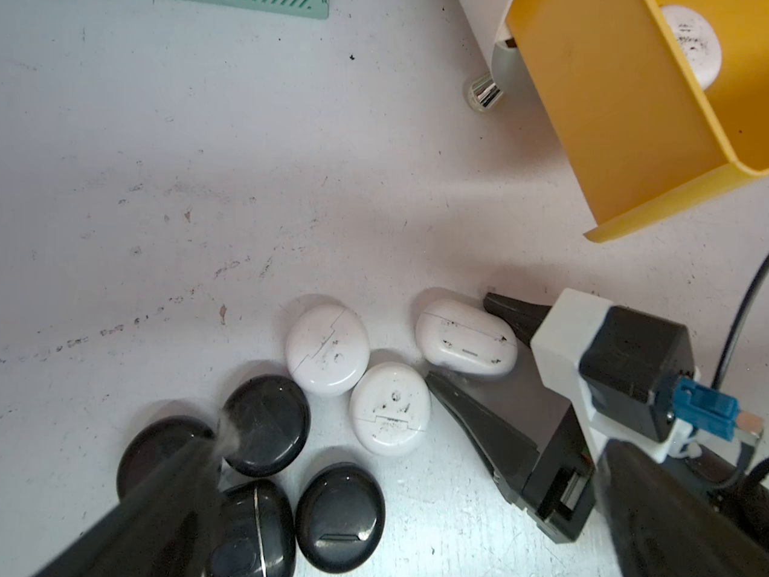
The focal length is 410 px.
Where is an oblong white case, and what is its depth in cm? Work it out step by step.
Position in the image: (467, 348)
Edge pixels: (415, 324), (518, 353)
Apparent size = √((518 − 415)² + (353 − 324)²) = 107 px
Real size ≈ 6.6 cm
Distance from the camera = focal length × real size / apparent size = 410 × 6.6 / 107 = 25.3 cm
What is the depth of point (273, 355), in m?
0.247
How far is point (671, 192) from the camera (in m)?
0.150
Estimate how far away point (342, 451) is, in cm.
24.2
